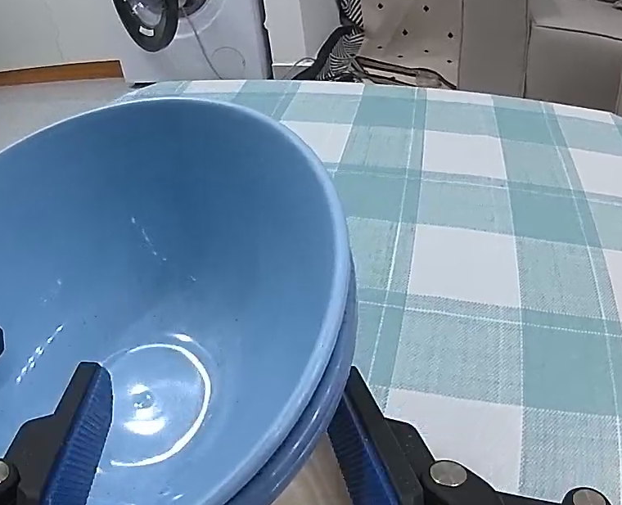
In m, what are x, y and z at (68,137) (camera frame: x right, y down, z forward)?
(-0.093, -0.046, 0.175)

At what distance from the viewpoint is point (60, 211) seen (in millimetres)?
182

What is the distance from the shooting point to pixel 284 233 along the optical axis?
15.0 centimetres

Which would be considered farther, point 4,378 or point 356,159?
point 356,159

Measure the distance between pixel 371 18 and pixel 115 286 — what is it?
2.051 m

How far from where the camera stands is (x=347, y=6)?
192.8 cm

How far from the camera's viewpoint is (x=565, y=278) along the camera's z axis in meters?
0.318

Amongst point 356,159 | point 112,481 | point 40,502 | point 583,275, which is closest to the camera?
point 40,502

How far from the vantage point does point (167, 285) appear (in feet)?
0.620

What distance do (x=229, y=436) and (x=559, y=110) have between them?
0.522 metres

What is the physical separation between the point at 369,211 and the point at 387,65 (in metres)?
1.559

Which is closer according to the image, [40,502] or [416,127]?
[40,502]

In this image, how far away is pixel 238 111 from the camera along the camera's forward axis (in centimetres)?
15.6

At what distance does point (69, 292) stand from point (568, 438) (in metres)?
0.255

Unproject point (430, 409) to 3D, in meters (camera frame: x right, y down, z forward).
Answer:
(0.065, 0.082, 0.253)

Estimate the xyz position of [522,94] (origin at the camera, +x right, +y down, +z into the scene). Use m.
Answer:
(0.596, -0.422, 1.247)

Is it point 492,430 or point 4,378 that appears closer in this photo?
point 4,378

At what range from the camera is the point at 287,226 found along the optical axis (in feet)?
0.488

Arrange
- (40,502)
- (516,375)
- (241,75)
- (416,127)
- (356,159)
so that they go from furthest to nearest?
(241,75) > (416,127) > (356,159) > (516,375) > (40,502)

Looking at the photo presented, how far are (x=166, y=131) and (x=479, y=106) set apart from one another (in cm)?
43.5

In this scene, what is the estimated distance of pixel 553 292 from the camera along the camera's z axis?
12.16 inches

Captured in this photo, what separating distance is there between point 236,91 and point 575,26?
3.336ft

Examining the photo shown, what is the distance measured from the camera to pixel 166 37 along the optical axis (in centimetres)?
144.2
